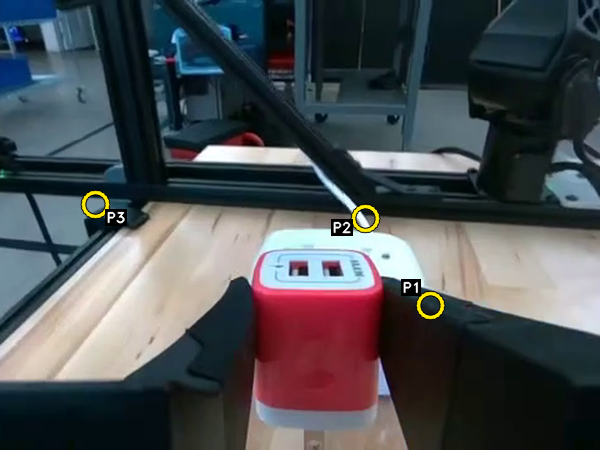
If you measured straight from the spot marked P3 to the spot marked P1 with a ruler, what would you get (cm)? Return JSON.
{"answer_cm": 42.9}

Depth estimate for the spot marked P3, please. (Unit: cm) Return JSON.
{"answer_cm": 42.7}

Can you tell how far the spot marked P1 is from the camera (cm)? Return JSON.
{"answer_cm": 8.1}

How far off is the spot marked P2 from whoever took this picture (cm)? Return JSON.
{"answer_cm": 39.3}

